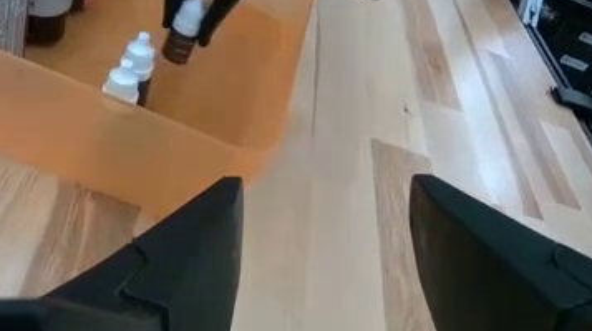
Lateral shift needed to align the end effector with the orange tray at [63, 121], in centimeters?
10.7 to the left
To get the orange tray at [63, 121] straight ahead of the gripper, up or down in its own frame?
down
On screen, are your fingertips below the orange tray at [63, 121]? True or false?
true
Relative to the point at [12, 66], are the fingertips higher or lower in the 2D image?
lower
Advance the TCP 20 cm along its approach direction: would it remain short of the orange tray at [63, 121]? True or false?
false
